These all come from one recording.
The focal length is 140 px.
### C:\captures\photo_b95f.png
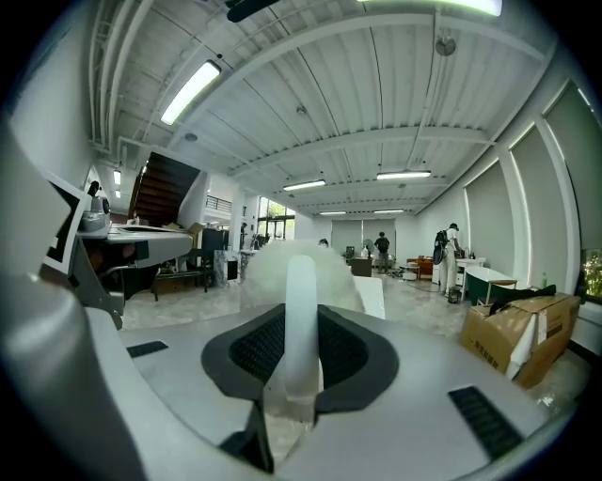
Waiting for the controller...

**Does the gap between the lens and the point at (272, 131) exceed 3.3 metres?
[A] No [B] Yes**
[A] No

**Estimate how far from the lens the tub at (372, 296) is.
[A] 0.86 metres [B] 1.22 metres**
[B] 1.22 metres

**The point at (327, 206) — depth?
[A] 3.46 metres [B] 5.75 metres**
[B] 5.75 metres

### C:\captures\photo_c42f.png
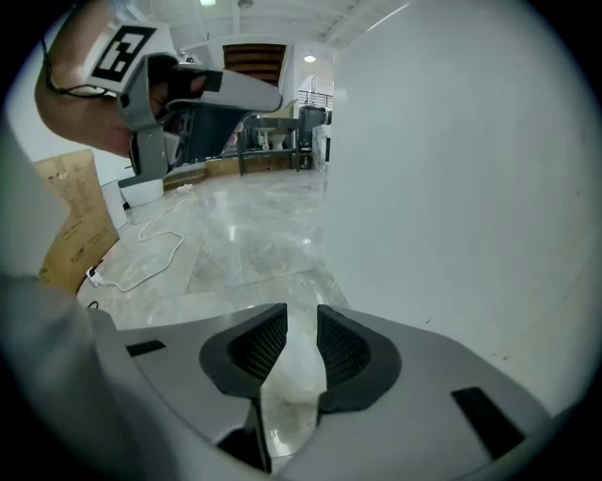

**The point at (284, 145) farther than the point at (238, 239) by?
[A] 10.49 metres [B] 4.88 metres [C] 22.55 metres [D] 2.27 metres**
[D] 2.27 metres

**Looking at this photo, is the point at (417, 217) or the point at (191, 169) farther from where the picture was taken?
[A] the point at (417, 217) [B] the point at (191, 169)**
[B] the point at (191, 169)

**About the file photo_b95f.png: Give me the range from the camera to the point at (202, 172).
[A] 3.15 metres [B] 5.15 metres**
[A] 3.15 metres

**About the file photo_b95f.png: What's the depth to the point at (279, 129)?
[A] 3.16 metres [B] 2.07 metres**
[B] 2.07 metres

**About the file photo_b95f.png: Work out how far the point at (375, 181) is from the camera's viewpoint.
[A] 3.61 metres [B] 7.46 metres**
[A] 3.61 metres

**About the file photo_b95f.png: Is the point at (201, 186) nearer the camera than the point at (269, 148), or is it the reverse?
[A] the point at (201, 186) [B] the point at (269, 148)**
[B] the point at (269, 148)

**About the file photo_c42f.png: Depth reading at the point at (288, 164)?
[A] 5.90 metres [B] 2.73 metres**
[B] 2.73 metres

